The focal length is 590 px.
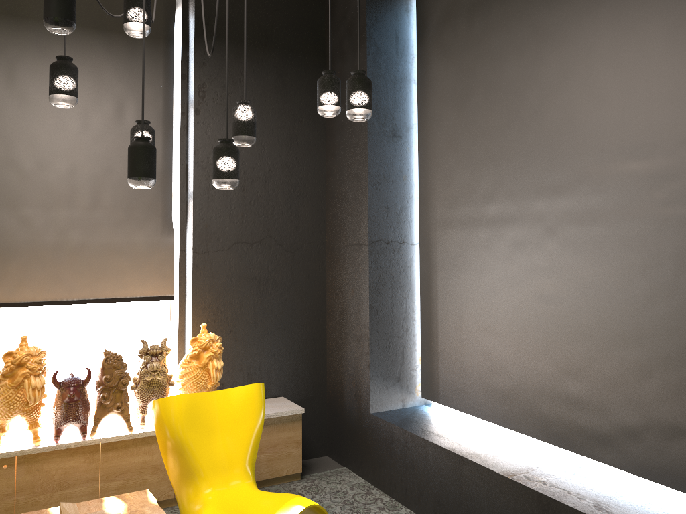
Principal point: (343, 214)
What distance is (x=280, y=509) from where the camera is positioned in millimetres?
2933

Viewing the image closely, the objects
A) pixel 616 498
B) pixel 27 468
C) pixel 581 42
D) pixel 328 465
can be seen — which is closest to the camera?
pixel 616 498

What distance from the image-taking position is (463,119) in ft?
13.4

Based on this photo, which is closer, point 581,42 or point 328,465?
point 581,42

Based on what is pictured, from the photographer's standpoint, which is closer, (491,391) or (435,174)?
(491,391)

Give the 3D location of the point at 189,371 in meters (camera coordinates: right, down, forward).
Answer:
(-1.01, 1.03, 3.87)

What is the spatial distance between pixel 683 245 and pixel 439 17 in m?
2.42

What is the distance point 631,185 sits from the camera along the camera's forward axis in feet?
9.64

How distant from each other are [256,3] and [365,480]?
374 centimetres

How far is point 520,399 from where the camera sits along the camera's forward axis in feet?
11.7

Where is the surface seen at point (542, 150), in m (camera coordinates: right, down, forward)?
(1.16, -0.37, 3.45)

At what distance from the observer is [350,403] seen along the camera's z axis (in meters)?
4.49

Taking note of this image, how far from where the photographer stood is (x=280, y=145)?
4.77 metres

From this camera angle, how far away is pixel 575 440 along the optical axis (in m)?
3.20

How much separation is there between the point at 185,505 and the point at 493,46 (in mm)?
3262

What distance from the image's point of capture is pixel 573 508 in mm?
2685

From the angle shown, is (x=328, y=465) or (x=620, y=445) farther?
(x=328, y=465)

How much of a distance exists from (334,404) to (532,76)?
288 centimetres

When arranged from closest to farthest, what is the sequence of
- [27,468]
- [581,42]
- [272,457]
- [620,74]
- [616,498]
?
[616,498]
[620,74]
[581,42]
[27,468]
[272,457]

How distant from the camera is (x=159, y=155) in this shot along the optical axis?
4.52 m

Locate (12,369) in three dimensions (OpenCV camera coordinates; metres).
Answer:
(-1.89, 0.89, 3.38)

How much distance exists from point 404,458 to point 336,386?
98 centimetres

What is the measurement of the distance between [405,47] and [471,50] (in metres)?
0.71
